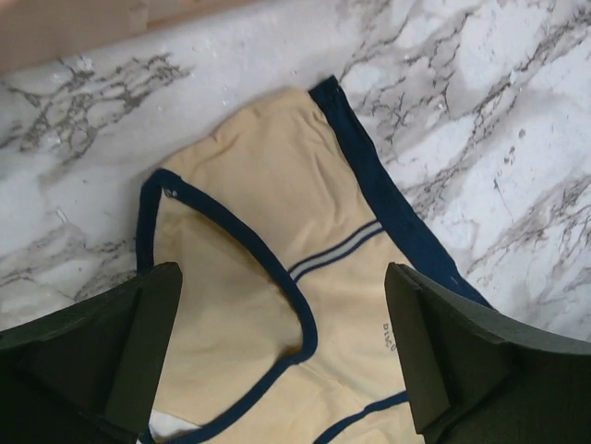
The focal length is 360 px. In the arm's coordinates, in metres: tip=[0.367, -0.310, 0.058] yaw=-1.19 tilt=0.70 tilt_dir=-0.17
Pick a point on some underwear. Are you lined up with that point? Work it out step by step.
Underwear: at (282, 217)
Going straight down, the gripper lands at: (258, 247)
Offset right in the picture ≈ 0.014 m
Offset up in the picture ≈ 0.012 m
Picture right, in the arm's axes = (cos(yaw), sin(yaw)) = (cos(-1.19), sin(-1.19)) = (0.372, -0.928)
Picture up, in the arm's axes = (-sin(yaw), cos(yaw)) = (0.928, 0.372)
Move = offset right × picture right + offset up × picture up = 0.014 × (0.372, -0.928) + 0.012 × (0.928, 0.372) = (0.016, -0.009) m
Target = tip + move = (0.367, -0.310) + (0.016, -0.009) = (0.383, -0.319) m
Length of the move = √(0.016² + (-0.009)²) = 0.018 m
Lined up (within 0.02 m)? 0.018 < 0.02, so yes
